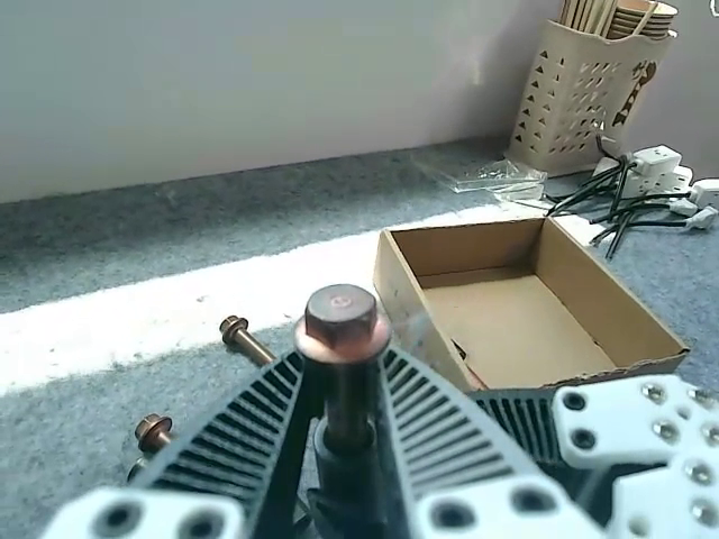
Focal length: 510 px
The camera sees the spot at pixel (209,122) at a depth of 47.6 cm.
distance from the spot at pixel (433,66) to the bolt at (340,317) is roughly 52.0 cm
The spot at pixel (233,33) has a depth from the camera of 43.9 cm.
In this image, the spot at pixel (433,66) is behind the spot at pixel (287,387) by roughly 45.3 cm.
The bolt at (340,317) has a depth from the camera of 10.5 cm.
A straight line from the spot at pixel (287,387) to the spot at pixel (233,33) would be 41.3 cm long.
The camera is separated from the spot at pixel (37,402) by 28.6 cm.
